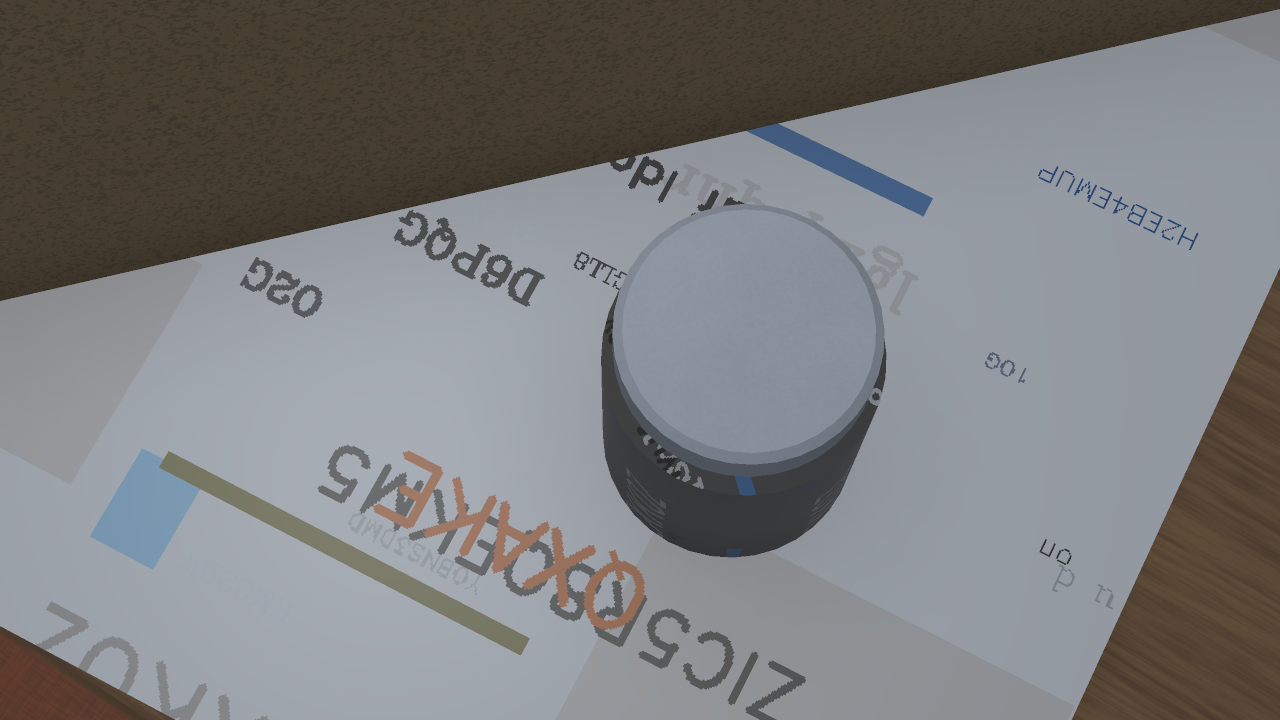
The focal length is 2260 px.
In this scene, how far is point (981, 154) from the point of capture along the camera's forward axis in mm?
584

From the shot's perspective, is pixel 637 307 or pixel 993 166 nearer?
pixel 637 307

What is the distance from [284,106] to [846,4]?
0.131m

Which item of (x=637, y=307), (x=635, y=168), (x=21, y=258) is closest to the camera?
(x=637, y=307)

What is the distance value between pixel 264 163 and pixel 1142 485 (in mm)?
228

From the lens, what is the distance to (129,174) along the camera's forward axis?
1.690 ft

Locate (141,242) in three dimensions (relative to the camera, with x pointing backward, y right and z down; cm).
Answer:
(-55.6, -12.3, -2.9)

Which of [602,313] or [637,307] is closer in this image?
[637,307]

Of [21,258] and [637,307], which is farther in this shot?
[21,258]

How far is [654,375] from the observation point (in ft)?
1.537

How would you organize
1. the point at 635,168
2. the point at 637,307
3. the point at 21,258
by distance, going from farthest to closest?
the point at 635,168, the point at 21,258, the point at 637,307

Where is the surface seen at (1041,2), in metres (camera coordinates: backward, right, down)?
(-0.551, 0.098, -0.087)

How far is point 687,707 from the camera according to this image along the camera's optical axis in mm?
544

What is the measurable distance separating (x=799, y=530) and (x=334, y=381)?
12.3 centimetres

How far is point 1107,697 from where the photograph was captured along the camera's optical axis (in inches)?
21.54

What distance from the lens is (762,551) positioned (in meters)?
0.546

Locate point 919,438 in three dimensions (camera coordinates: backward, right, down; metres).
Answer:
(-0.563, 0.070, 0.020)

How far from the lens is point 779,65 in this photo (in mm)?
548

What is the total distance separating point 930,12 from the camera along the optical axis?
540 millimetres

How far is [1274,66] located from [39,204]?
1.034ft

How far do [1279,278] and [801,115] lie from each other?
5.08 inches

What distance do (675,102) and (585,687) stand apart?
144mm

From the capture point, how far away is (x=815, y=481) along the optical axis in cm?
48.7
